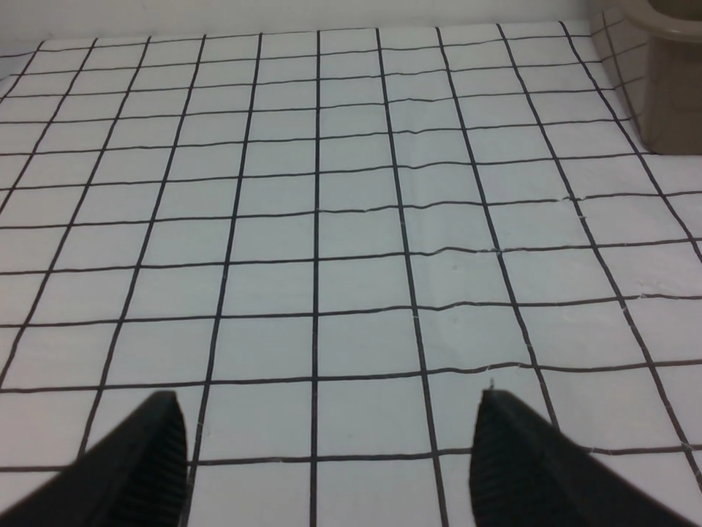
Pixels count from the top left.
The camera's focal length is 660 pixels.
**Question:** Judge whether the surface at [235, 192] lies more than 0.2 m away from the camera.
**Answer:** Yes.

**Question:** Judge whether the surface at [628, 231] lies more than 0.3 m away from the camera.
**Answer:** Yes.

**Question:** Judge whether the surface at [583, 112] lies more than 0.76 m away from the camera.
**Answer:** No.

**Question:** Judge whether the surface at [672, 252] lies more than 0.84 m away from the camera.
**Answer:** No.

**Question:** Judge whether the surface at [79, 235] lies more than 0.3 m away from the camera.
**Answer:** Yes.

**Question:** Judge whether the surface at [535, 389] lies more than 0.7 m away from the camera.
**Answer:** No.

